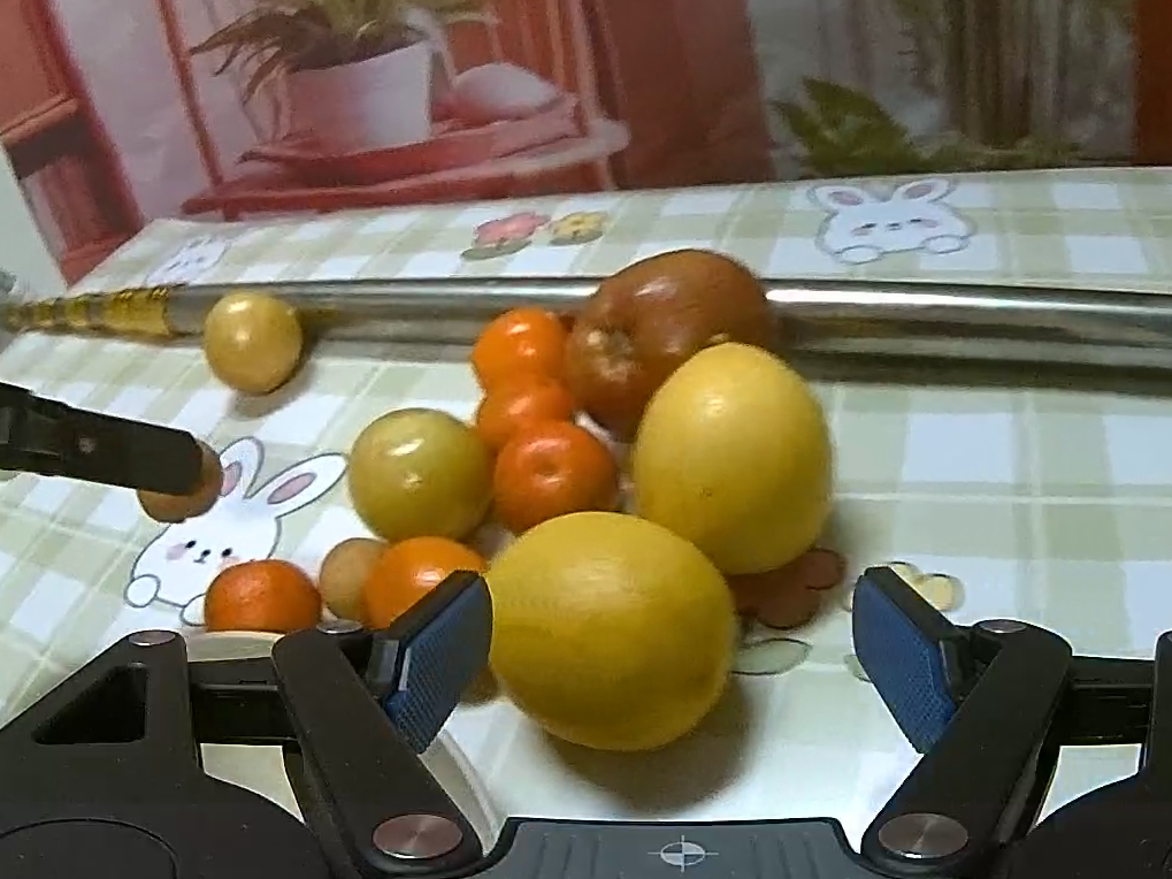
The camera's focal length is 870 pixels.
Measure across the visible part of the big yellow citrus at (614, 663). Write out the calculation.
Physical size ≈ 5.6 cm
Edge pixels: (605, 512), (620, 753)
Apparent size = √((620 - 605)² + (753 - 512)²) = 241 px
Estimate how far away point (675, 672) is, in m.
0.180
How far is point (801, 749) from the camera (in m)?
0.194
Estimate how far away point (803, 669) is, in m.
0.213
